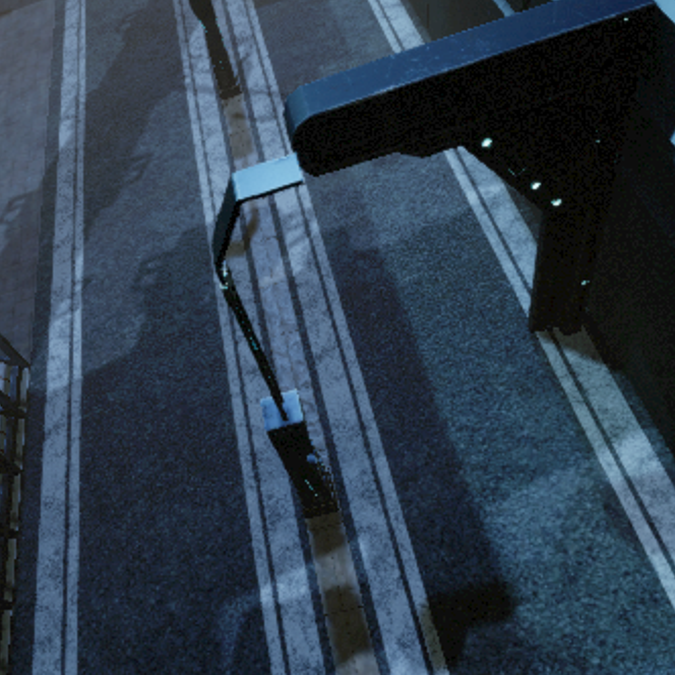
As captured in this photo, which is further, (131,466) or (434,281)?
(434,281)

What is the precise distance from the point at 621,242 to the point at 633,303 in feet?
2.71

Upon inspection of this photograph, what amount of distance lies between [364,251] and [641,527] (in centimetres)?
663

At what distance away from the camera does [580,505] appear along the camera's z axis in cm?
892

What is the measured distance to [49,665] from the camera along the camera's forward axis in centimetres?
855

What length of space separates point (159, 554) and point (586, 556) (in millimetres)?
6003

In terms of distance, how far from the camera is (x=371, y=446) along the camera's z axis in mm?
9972

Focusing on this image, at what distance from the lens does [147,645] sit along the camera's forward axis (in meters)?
8.54

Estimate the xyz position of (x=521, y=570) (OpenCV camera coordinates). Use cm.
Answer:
(239, 309, 848)

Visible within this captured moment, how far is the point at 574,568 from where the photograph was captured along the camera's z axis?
27.6 feet

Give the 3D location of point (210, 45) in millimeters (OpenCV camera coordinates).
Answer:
(-2973, -6520, 15526)

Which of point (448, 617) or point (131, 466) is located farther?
point (131, 466)

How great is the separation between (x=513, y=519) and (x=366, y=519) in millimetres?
2001

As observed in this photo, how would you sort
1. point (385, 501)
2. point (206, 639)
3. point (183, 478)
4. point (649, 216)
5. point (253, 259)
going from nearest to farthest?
1. point (649, 216)
2. point (206, 639)
3. point (385, 501)
4. point (183, 478)
5. point (253, 259)

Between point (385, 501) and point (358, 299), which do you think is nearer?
point (385, 501)

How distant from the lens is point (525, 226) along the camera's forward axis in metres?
12.2

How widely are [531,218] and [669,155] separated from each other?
16.8 feet

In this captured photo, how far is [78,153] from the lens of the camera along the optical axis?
16410mm

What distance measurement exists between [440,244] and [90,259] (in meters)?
7.32

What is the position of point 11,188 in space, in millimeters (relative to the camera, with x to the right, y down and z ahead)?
(-8165, -3650, 16063)

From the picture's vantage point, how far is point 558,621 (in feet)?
26.3

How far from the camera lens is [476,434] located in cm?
982

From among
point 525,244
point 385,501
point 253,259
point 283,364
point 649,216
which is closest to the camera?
point 649,216
